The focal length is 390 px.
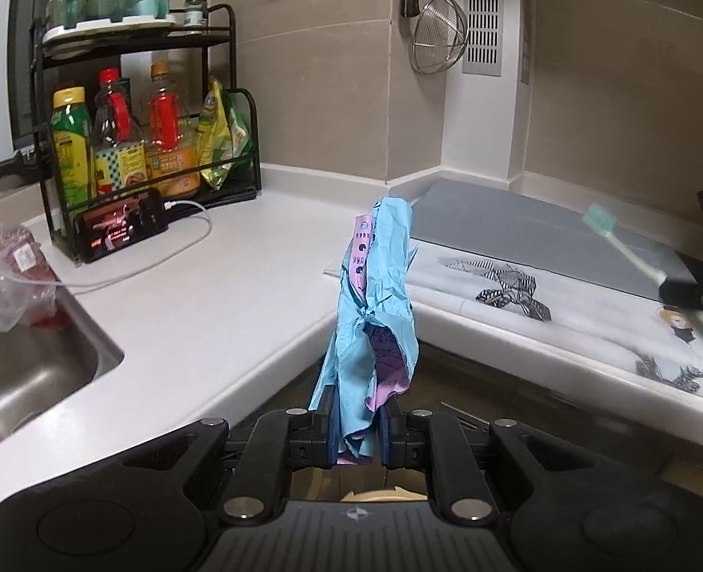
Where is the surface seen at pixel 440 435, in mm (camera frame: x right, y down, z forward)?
(22, 36, 88)

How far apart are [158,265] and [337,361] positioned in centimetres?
44.2

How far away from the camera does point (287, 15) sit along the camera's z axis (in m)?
0.594

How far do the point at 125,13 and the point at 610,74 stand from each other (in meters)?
0.957

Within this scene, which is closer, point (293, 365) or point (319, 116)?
point (293, 365)

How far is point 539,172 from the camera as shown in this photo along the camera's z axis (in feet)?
2.651

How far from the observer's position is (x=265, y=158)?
30.41 inches

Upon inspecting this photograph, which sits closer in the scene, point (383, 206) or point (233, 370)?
point (383, 206)

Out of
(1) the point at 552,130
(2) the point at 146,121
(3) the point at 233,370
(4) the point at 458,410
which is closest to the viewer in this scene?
(3) the point at 233,370

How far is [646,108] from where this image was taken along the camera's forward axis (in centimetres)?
58.8

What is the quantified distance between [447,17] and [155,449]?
2.332 feet

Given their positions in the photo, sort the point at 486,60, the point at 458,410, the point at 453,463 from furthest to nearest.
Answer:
the point at 486,60 → the point at 458,410 → the point at 453,463

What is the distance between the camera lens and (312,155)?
702 millimetres

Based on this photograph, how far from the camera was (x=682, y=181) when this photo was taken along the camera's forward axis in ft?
1.956

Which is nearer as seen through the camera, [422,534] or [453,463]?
[422,534]

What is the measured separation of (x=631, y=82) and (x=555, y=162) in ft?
0.922

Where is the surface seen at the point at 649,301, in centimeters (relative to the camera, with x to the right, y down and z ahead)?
(39.8, 1.7, 40.5)

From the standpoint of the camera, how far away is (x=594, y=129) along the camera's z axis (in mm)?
686

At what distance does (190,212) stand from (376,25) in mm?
464

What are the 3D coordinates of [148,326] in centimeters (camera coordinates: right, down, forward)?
(-21.5, 4.1, 36.8)

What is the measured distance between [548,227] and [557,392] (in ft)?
1.229

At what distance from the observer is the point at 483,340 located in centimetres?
36.8

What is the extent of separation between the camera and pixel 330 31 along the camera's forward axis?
22.25 inches
